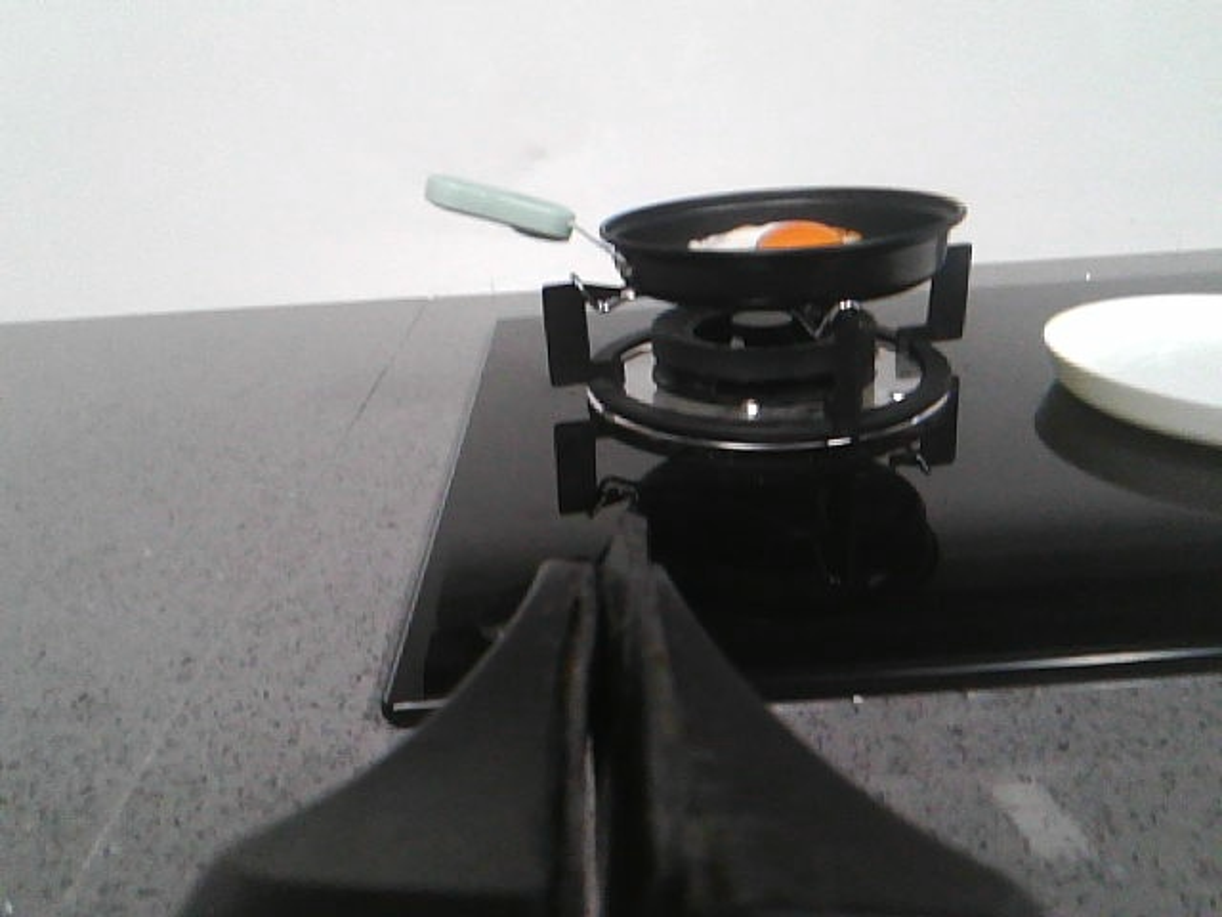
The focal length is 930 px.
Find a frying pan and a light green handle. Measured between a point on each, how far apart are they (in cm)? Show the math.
Frying pan: at (898, 256), depth ≈ 36.9 cm
Light green handle: at (541, 218), depth ≈ 40.1 cm
Difference in the image plane ≈ 14.5 cm
Depth difference = 40.1 - 36.9 = 3.2 cm
Total distance = √(difference in the image plane² + depth difference²) = √(14.5² + 3.2²) = 14.8 cm
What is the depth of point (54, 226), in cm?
69.8
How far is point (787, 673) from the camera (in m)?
0.256
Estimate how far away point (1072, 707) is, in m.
0.242
